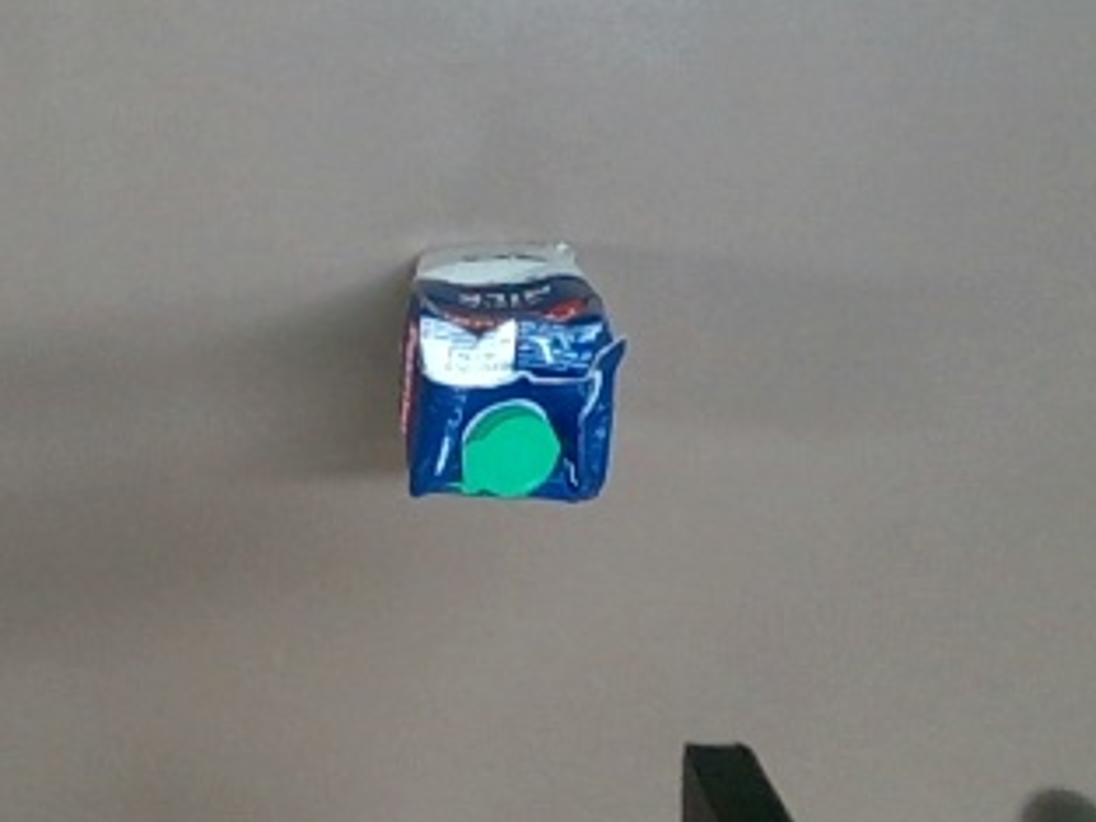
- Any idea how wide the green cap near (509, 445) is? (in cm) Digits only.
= 3.2
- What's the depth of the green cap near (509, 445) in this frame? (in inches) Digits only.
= 18.1
